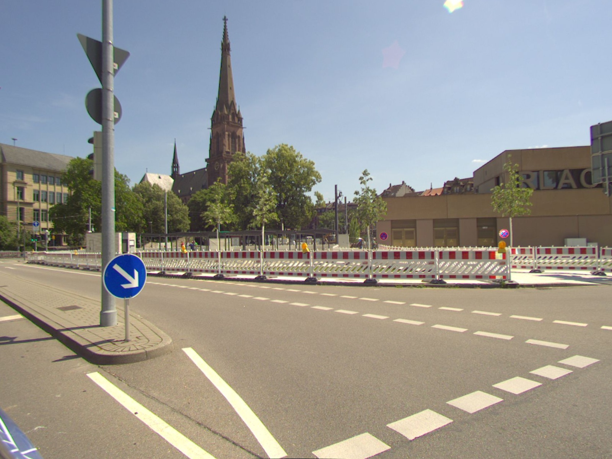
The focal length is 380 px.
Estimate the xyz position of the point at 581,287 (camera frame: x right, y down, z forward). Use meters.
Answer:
(8.43, 1.72, 11.79)

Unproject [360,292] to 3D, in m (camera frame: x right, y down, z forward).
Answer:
(1.58, 1.76, 11.00)

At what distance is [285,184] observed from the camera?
2892 inches

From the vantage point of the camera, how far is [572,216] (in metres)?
26.5

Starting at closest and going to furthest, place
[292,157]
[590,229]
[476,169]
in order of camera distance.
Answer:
1. [590,229]
2. [476,169]
3. [292,157]

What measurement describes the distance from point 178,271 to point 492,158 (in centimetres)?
2518

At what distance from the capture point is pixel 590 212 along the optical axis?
1035 inches

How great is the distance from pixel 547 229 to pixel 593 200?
11.3ft

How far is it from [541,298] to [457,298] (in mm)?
1868

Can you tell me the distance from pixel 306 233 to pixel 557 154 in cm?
1893

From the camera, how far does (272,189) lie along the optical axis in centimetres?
2133

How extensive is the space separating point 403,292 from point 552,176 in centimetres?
2503

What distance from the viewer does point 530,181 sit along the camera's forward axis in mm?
26915

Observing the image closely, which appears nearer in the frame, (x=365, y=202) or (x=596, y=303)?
(x=596, y=303)

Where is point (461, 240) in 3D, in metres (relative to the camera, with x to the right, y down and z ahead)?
(11.24, 0.80, 27.69)

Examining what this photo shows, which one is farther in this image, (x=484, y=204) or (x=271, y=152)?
(x=271, y=152)

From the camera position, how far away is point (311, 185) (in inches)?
2958

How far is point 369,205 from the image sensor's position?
2148 cm

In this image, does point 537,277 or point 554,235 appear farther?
point 554,235

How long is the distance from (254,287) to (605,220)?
26.0 meters

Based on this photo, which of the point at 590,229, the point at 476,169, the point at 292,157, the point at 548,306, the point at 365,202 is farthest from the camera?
the point at 292,157

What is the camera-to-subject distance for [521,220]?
27.1 metres

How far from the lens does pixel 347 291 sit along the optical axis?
11357 millimetres
